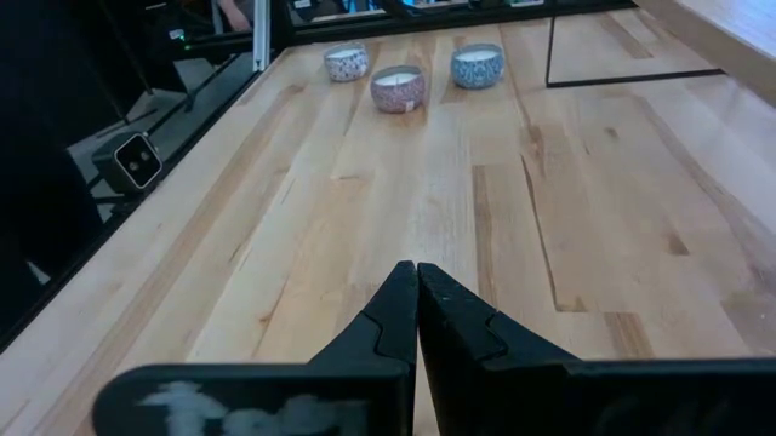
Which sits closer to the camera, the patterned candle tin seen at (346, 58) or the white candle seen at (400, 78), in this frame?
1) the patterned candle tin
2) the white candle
2
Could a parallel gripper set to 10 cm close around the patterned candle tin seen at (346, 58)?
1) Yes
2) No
1
